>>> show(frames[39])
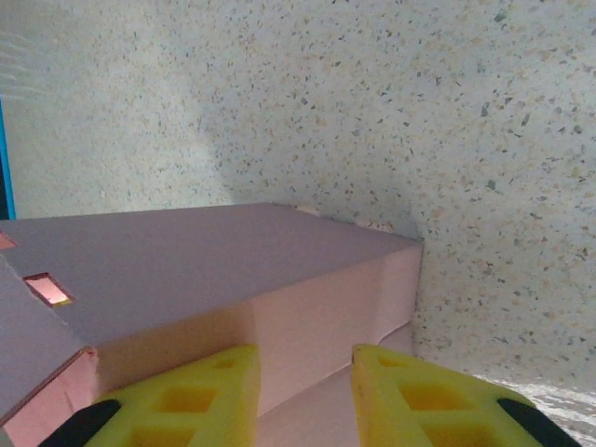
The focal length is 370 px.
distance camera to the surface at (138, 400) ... 6.3 centimetres.
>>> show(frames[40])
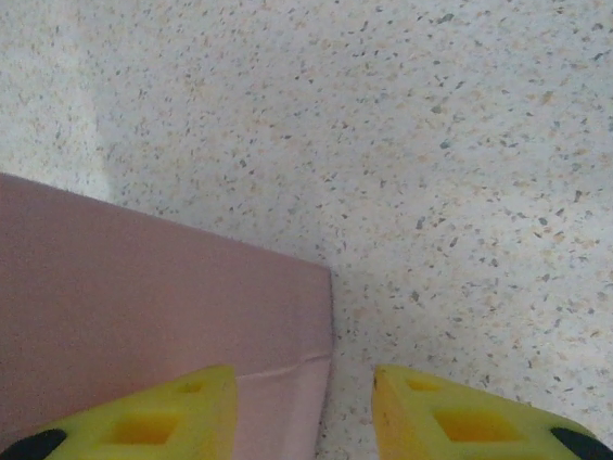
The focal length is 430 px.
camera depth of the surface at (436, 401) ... 7.2 centimetres.
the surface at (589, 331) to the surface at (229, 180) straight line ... 17.6 centimetres.
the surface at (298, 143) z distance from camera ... 21.7 centimetres.
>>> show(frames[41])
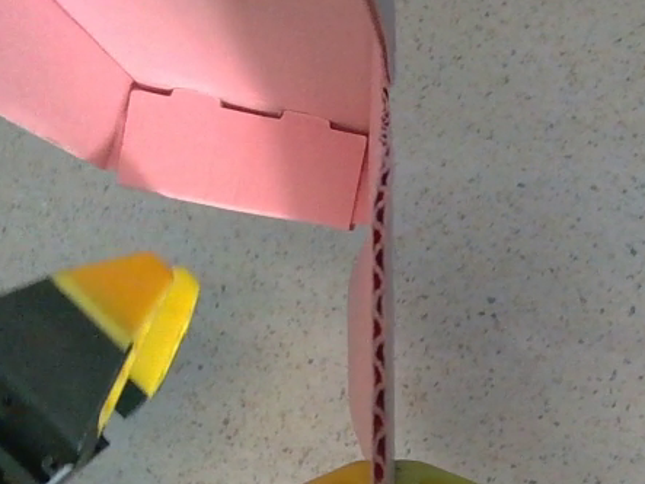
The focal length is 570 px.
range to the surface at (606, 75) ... 32.6 centimetres.
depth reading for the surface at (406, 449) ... 29.5 centimetres.
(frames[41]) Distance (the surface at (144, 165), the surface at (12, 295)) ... 7.1 centimetres.
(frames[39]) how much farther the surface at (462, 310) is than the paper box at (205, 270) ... 6.4 centimetres.
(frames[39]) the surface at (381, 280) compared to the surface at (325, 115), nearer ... The surface at (381, 280).
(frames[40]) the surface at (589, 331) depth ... 16.0 centimetres.
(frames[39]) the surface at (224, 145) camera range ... 25.9 centimetres.
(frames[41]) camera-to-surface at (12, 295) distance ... 19.3 centimetres.
